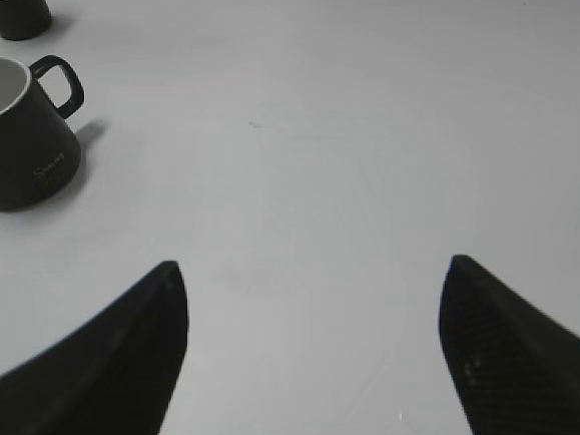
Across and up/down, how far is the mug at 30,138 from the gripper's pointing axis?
20.6 cm to the left and 3.9 cm down
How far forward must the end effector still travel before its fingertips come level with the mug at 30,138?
25.4 cm
